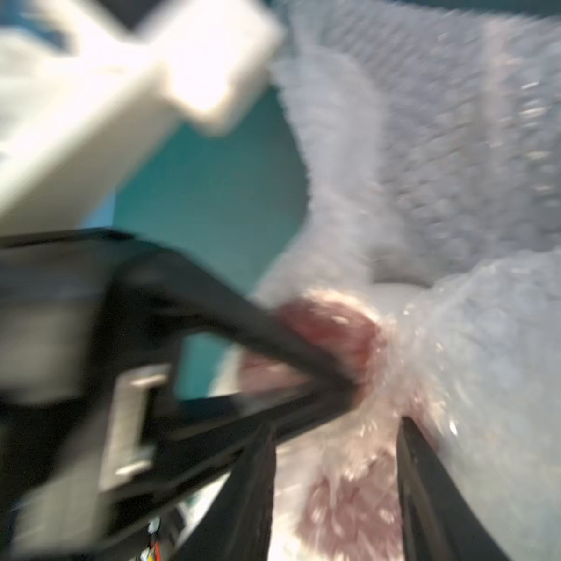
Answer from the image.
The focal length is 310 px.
(1) Distance the end effector must still advance to draw level with the bubble wrap at [492, 135] in millimetres? Roughly is fine. Just the number.
Solution: 80
(2) I need to point straight at the bubble wrap at [492, 135]. How much left/right, how much up/down in millimetres? Roughly is fine.
Solution: 68 to the right and 76 up
